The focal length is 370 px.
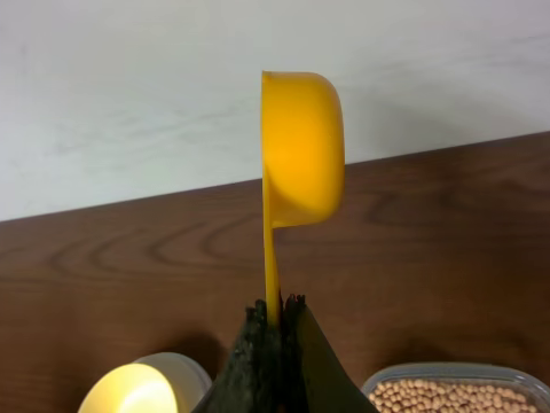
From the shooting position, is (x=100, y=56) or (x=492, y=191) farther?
(x=492, y=191)

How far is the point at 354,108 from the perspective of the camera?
0.463m

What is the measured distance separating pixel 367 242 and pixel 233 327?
20.1cm

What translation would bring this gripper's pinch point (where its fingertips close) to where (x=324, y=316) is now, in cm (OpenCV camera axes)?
(6.1, 9.6, 34.8)

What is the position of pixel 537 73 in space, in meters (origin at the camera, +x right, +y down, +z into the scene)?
(0.295, -0.148, 0.418)

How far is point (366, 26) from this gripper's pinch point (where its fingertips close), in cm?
36.8

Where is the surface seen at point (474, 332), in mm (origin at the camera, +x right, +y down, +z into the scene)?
(208, 130, 389)

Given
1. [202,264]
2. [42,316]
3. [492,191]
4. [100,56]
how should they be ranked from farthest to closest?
[42,316] > [202,264] > [492,191] > [100,56]

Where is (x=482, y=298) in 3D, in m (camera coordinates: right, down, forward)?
(0.224, 0.099, 0.403)

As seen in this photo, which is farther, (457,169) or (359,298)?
(457,169)

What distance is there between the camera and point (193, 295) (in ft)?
1.670

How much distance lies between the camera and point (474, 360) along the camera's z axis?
0.375 m

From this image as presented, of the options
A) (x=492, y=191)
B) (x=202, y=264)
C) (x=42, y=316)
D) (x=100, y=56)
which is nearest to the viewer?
(x=100, y=56)

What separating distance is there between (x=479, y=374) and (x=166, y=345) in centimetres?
35.7

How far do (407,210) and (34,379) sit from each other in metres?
0.560

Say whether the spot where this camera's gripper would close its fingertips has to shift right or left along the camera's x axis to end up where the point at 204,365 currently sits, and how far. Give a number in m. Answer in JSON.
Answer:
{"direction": "left", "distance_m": 0.084}

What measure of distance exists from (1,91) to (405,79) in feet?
1.608

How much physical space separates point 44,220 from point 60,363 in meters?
0.290

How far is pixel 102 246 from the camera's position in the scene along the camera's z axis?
60.7 cm

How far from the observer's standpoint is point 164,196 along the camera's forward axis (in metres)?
0.625

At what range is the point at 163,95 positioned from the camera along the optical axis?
17.82 inches

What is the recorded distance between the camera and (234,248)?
53.1 cm

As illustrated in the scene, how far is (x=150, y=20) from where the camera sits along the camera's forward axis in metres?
0.374

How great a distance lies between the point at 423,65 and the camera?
16.23 inches

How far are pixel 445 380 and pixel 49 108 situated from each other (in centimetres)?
53.9

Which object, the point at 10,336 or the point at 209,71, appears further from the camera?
the point at 10,336

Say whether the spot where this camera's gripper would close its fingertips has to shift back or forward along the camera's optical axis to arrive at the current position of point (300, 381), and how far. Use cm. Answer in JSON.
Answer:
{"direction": "back", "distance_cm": 3.1}
